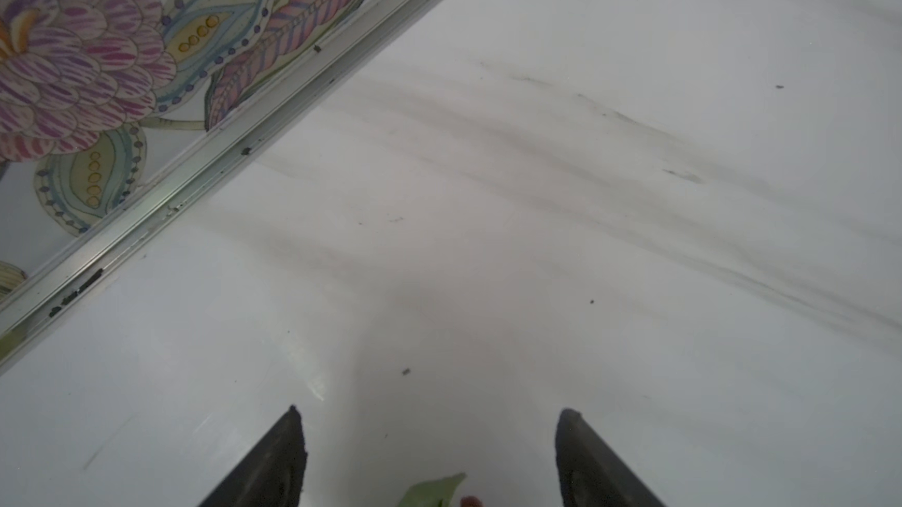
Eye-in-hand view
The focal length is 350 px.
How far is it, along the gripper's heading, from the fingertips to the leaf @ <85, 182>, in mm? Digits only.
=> 93
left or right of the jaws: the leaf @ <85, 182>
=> left
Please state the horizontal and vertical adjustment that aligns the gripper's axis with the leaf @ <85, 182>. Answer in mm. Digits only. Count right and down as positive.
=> -161, -35
